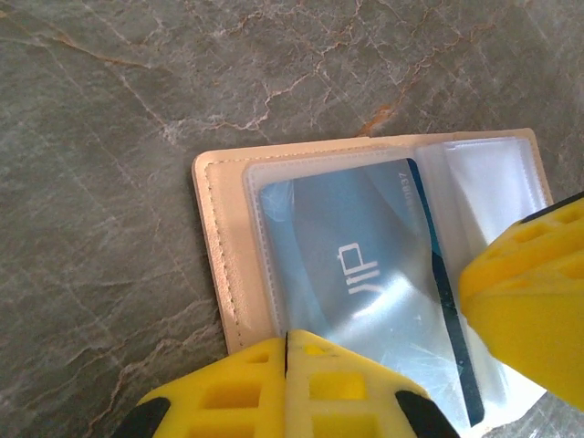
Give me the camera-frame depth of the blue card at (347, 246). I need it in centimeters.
Somewhere near 10.9 centimeters.
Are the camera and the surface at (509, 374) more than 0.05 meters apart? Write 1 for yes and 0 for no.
1
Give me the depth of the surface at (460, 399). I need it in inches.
Approximately 4.4 inches.
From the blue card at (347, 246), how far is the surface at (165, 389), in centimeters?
It comes to 6.3 centimeters.
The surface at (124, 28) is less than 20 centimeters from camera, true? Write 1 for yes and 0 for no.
1
